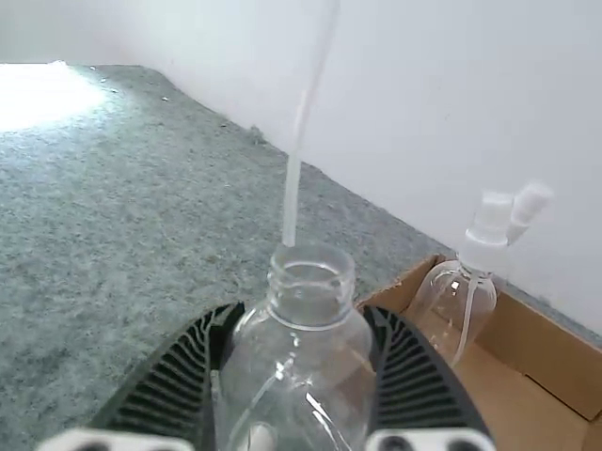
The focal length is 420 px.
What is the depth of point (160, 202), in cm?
40.0
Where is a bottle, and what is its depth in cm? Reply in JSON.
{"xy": [297, 373], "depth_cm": 10.6}
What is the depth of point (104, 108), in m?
0.54
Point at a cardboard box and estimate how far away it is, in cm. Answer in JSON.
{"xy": [531, 376], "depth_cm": 33.7}
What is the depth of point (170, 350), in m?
0.10
